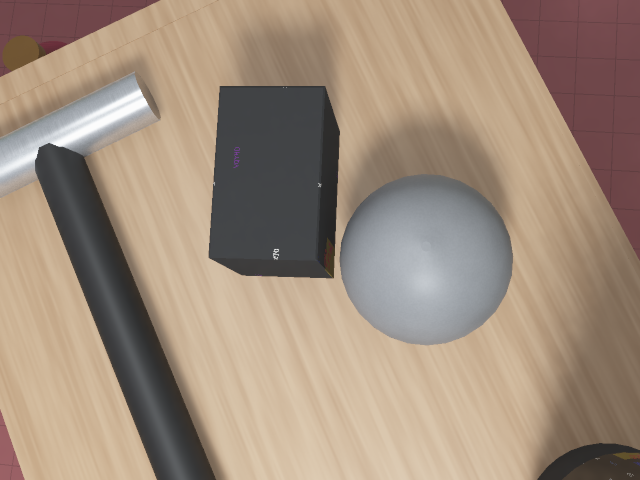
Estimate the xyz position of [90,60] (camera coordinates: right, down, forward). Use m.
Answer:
(-0.122, -0.096, 0.421)

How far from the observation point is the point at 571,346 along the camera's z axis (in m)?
0.368

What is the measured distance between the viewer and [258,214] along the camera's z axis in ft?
1.075

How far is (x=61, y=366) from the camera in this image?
1.300ft

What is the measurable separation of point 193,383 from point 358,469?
0.090m

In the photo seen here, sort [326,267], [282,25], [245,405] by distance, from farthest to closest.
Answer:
1. [282,25]
2. [245,405]
3. [326,267]

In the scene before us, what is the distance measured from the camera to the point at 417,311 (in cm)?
31.5

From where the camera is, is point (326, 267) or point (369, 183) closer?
point (326, 267)

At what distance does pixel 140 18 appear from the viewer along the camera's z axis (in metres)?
0.421

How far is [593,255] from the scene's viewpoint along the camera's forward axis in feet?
1.226

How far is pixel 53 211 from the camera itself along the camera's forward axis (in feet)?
1.270

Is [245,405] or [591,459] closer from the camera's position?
[591,459]

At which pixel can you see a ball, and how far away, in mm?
(426, 259), 308 mm

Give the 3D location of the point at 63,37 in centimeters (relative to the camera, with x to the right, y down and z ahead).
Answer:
(-25.8, -20.4, 79.4)

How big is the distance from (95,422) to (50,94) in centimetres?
17.4

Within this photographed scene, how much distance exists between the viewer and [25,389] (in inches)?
15.61

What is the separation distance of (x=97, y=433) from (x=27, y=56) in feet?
1.133

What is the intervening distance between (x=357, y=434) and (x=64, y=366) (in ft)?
0.493
